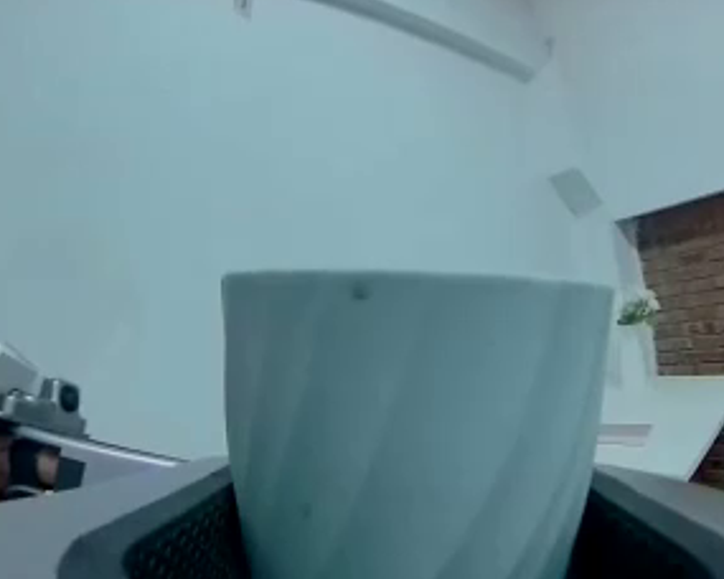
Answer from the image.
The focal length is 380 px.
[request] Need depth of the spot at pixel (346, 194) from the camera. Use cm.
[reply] Approximately 96.9 cm.
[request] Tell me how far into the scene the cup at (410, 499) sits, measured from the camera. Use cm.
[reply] Approximately 6.6 cm.
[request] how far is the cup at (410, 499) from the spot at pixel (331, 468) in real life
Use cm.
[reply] Approximately 1.5 cm.
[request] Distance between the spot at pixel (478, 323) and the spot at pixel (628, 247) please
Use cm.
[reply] Approximately 171.7 cm.
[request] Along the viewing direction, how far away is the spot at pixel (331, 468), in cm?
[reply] Approximately 6.9 cm.
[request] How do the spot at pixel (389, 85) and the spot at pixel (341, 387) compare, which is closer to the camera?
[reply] The spot at pixel (341, 387).
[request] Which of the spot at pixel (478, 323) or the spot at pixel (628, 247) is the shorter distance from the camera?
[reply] The spot at pixel (478, 323).
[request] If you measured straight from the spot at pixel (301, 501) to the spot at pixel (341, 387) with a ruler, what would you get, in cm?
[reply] Approximately 2.7 cm.
